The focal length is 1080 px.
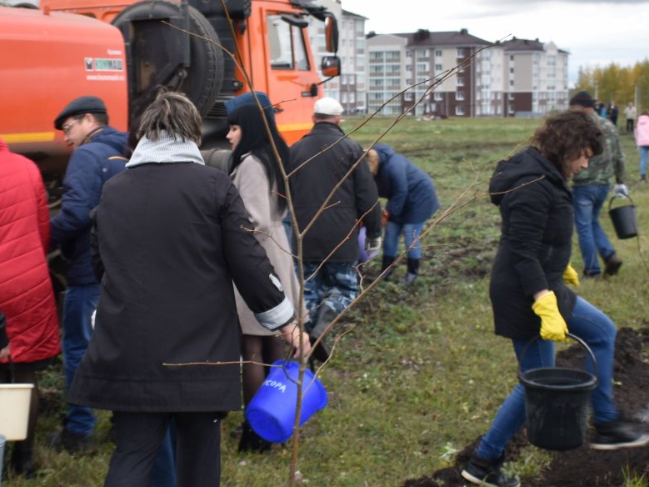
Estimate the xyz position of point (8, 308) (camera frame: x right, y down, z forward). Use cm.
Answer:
(-169, 35, 563)

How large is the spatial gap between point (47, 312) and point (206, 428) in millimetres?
1724

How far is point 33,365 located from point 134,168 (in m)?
2.08

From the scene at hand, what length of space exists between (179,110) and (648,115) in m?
19.4

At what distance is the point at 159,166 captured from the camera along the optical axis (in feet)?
13.8

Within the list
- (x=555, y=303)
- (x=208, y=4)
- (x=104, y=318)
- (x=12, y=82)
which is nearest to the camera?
(x=104, y=318)

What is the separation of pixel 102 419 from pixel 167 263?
9.60ft

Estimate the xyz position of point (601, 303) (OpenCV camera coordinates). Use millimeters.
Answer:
(2585, 562, 10513)

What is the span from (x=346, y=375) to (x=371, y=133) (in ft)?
29.8

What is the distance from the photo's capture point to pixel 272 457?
6073 millimetres

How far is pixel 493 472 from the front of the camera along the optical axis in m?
5.74

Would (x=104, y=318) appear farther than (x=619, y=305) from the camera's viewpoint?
No

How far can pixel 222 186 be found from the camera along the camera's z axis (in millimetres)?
4219

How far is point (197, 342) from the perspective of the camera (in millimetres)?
4155

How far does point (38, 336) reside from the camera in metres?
5.75

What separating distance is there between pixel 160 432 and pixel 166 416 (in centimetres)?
7

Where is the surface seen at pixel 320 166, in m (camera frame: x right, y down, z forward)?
(-0.04, -0.53, 7.41)

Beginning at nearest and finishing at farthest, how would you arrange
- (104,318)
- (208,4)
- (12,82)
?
(104,318)
(12,82)
(208,4)

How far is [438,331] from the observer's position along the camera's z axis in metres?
9.42

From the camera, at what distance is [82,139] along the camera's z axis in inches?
236

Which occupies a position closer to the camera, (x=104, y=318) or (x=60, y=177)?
(x=104, y=318)

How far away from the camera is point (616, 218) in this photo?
35.1 ft

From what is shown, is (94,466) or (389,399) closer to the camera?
(94,466)
